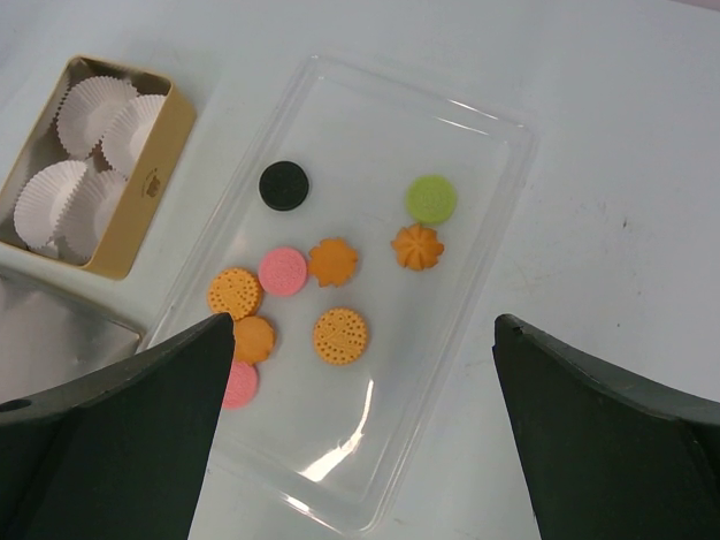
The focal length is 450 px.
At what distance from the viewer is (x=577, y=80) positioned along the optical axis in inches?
16.57

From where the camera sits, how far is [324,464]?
0.366m

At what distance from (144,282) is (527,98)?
0.399 metres

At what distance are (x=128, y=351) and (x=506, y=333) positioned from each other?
370 millimetres

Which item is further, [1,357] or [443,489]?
[1,357]

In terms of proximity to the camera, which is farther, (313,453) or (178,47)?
(178,47)

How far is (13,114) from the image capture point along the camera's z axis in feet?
1.566

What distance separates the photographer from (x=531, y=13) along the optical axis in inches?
17.40

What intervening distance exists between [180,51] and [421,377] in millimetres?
414

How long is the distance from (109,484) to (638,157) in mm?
456

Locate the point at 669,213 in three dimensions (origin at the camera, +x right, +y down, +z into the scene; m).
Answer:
(0.269, -0.049, 0.384)

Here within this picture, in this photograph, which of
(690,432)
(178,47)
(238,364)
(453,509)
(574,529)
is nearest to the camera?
(690,432)

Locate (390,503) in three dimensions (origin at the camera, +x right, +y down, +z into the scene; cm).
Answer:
(2.4, 18.6, 35.4)

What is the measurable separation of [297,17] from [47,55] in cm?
27.8

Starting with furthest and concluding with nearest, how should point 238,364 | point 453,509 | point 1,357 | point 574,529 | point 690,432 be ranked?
point 1,357 → point 238,364 → point 453,509 → point 574,529 → point 690,432

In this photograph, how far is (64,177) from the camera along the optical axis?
1.406 feet

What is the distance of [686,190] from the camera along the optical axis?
0.387 metres

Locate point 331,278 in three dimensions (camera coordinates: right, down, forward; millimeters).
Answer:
(-24, 7, 385)

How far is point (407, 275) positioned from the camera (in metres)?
0.395

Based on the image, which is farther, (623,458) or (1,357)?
(1,357)

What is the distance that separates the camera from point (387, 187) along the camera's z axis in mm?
415

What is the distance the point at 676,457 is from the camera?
0.061 m

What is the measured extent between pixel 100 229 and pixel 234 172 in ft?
0.448
